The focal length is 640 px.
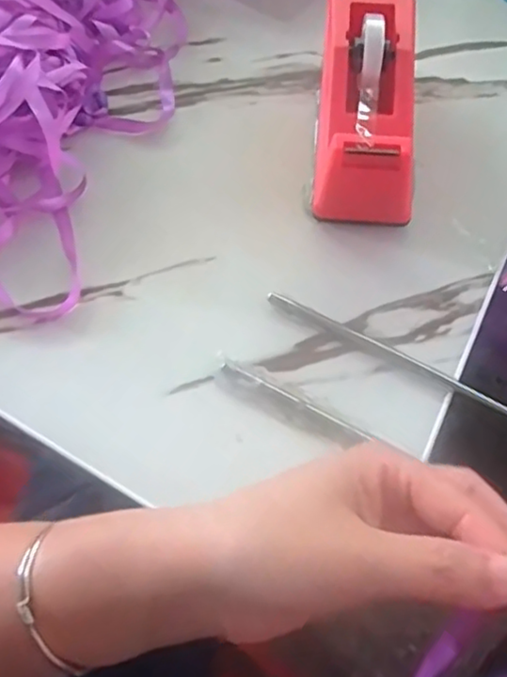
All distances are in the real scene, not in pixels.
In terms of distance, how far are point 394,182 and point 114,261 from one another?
0.18 m

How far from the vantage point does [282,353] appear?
14.51 inches

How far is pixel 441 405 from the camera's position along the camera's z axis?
0.35 meters

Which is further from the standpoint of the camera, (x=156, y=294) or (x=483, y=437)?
(x=483, y=437)

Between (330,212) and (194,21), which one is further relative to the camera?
(194,21)

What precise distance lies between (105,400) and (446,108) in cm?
30.5

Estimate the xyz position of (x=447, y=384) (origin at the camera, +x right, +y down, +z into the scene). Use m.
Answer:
(0.106, 0.023, 0.357)

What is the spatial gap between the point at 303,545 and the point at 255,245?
208 millimetres

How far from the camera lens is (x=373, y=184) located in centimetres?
35.8

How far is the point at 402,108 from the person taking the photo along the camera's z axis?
369 mm

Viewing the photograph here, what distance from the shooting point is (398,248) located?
0.39 m

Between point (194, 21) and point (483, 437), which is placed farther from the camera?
point (483, 437)

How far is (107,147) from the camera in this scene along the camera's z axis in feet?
1.40

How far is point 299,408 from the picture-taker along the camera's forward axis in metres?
0.35

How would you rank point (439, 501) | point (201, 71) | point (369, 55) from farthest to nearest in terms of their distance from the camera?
point (201, 71), point (369, 55), point (439, 501)

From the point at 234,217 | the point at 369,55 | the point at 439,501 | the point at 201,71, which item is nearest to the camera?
the point at 439,501

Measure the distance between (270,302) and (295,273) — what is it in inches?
1.00

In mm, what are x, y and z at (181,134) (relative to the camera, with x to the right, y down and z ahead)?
(-52, -144, 433)

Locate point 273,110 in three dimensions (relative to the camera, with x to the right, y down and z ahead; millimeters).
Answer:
(14, -164, 437)

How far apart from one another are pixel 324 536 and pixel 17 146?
30.0 cm

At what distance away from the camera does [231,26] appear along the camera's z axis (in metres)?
0.47

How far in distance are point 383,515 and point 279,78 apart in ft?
1.07

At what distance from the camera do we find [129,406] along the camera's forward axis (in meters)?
0.36
